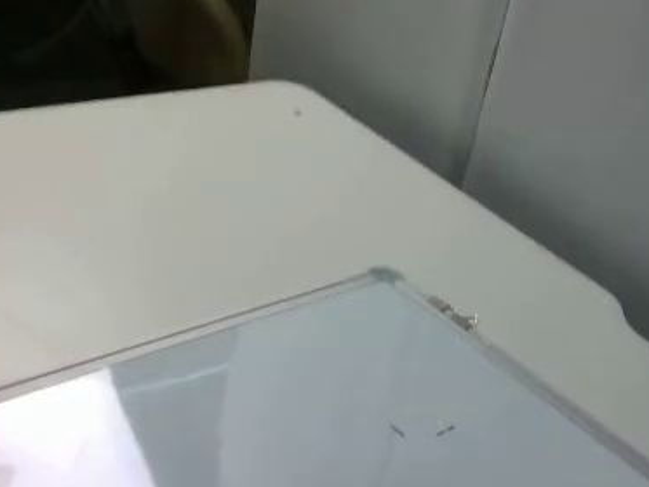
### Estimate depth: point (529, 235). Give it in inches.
about 41.4 inches

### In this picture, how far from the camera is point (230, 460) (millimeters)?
about 645 millimeters

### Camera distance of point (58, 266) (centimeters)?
about 80.3 centimeters

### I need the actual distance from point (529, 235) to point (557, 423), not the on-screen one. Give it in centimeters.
about 34.7 centimeters

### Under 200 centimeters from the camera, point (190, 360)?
yes

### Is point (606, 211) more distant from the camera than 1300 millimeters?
no

